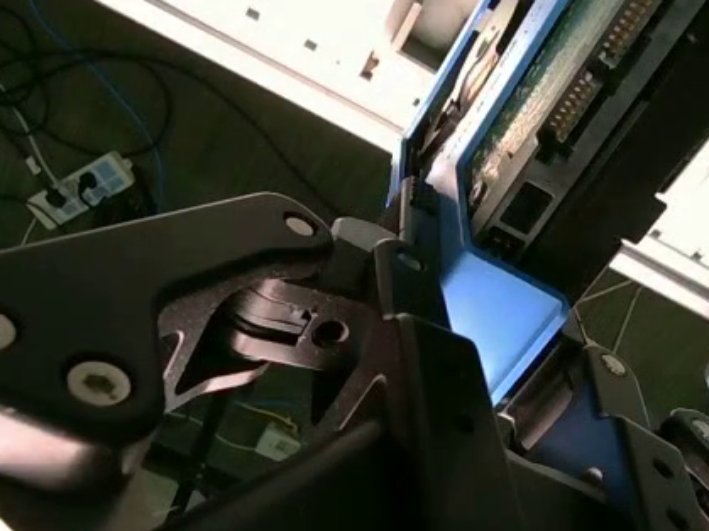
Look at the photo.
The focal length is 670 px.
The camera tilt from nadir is 29°.
